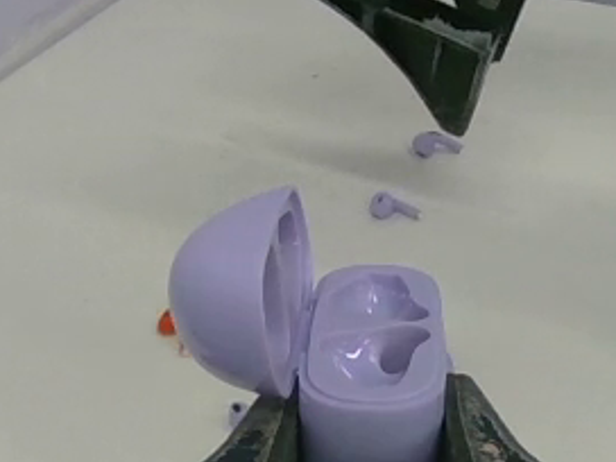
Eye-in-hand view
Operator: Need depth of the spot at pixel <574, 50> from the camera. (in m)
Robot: ~0.669 metres
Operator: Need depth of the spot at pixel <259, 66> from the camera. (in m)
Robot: ~0.712 metres
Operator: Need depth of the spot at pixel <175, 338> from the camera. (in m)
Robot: ~0.497 metres
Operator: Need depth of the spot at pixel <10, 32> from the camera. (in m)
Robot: ~0.755 metres
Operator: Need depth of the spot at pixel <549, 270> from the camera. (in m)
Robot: ~0.495 metres
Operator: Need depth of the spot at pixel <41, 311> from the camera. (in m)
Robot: ~0.529 metres
